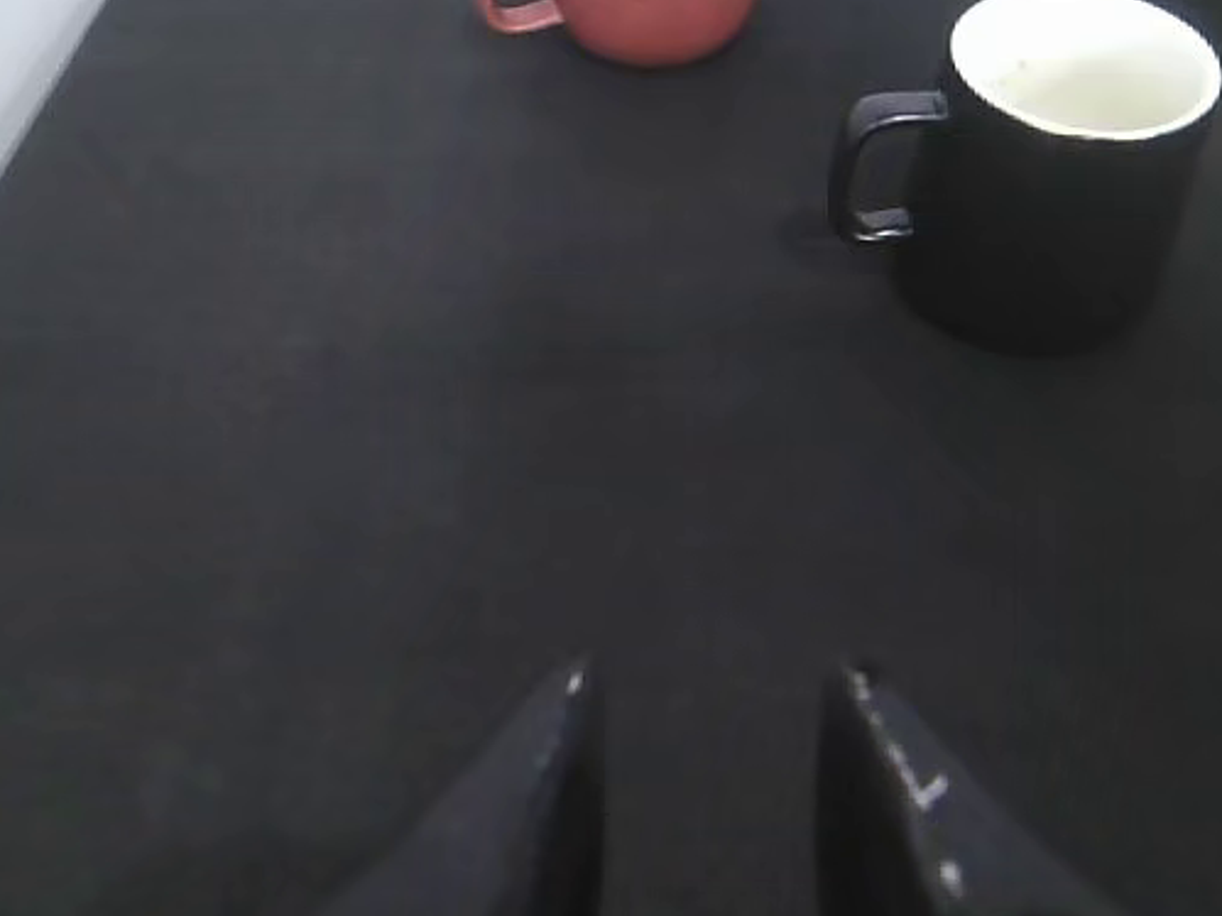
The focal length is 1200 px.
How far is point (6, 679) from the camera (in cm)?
30.7
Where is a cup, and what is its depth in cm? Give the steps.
Position in the image: (1022, 248)
Edge pixels: (852, 107), (1182, 211)
Apparent size = √((1182 − 852)² + (211 − 107)²) = 346 px
True size ≈ 10.4 cm
Depth = focal length × true size ÷ apparent size = 1200 × 10.4 ÷ 346 = 36.1 cm
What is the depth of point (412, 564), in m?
0.332
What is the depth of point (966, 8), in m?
0.541
